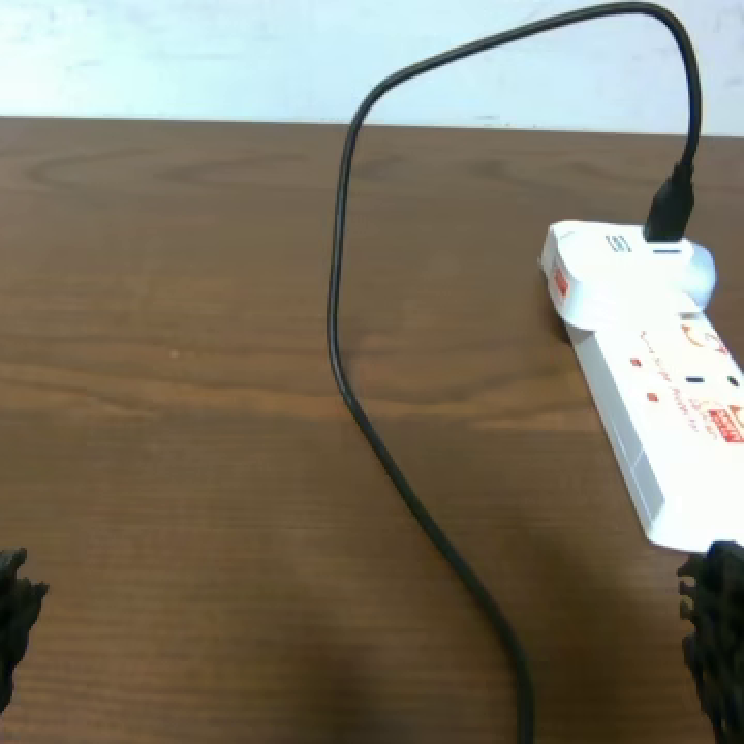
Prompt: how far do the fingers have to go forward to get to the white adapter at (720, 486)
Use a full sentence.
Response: Measured along the approach axis, the fingertips are short of the white adapter by 4.9 inches.

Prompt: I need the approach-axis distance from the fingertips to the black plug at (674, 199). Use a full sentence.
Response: Looking down the gripper's axis, the fingertips are behind the black plug at (674, 199) by 9.2 inches.

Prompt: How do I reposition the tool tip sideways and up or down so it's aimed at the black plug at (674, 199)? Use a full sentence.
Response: In its own frame, the gripper should go toward the black plug at (674, 199) by 5.7 inches to the right and 0.6 inches up.

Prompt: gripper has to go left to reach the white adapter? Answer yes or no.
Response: No.

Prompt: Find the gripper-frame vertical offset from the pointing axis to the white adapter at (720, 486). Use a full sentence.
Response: The TCP, moving up or down in the gripper frame to center on the white adapter at (720, 486), needs to go 2.5 inches down.

